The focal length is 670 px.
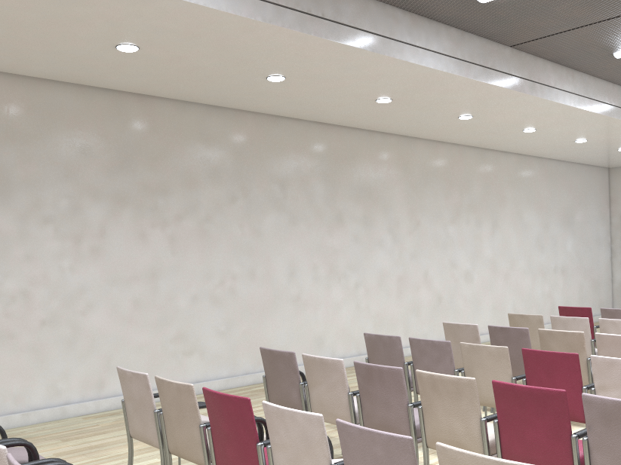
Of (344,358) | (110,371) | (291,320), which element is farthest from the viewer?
(344,358)

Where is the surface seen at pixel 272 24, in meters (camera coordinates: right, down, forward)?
(-0.30, -1.68, 5.44)

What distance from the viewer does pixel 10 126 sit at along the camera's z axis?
6722mm

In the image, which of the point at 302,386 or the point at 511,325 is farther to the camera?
the point at 511,325

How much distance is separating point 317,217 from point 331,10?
3922 millimetres

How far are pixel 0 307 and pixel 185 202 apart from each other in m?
2.37

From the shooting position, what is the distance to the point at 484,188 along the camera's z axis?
12176mm

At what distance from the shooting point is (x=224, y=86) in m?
7.36

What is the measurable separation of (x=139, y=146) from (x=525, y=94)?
4584 millimetres

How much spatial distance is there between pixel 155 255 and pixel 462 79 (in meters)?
3.96

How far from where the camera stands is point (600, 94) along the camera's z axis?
9304mm

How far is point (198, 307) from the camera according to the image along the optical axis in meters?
8.06

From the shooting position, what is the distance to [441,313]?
1118cm

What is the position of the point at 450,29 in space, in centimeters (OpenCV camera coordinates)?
(147, -214, 705)

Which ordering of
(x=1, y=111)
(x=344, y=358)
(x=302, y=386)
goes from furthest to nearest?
(x=344, y=358) > (x=1, y=111) > (x=302, y=386)

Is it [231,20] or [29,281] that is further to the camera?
[29,281]

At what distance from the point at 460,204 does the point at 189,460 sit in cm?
850

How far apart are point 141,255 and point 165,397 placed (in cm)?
369

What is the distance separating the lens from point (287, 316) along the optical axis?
8978 millimetres

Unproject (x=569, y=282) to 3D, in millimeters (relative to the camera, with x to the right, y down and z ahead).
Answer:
(5497, 1074, 14134)

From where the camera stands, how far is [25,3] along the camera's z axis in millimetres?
4896

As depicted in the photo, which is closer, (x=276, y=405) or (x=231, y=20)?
(x=276, y=405)

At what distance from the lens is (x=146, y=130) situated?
25.3ft
